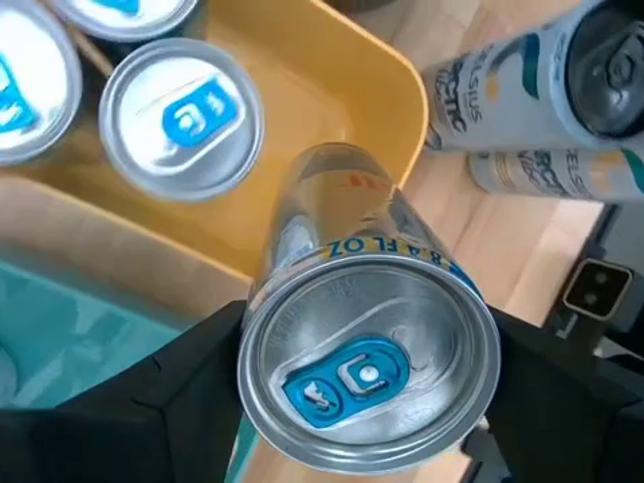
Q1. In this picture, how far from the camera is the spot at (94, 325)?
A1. 10.8 in

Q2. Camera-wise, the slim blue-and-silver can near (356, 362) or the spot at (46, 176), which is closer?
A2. the slim blue-and-silver can near (356, 362)

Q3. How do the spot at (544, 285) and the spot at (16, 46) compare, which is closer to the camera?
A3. the spot at (16, 46)

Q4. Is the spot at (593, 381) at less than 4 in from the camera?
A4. yep

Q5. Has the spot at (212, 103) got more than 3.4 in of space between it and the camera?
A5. yep

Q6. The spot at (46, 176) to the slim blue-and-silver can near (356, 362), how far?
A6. 8.3 in

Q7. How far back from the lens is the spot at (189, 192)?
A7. 5.8 in

